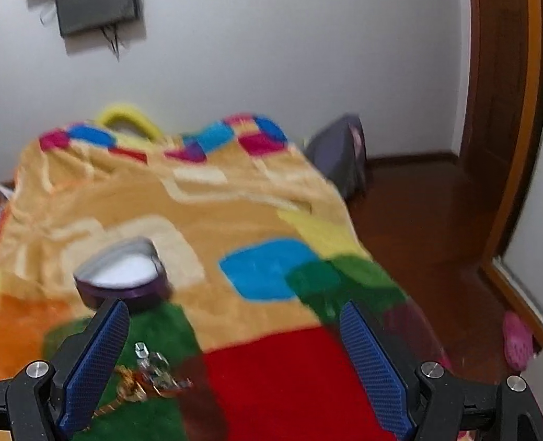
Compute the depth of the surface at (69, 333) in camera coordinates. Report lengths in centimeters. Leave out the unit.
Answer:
25.8
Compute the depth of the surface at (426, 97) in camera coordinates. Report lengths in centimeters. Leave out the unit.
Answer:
174.1
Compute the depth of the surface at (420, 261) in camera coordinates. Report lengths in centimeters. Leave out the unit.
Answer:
122.7
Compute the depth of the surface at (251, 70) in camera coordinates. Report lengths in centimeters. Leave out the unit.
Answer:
147.1
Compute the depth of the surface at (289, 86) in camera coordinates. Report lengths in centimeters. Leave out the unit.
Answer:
155.7
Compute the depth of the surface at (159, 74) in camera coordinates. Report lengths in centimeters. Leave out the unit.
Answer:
137.9
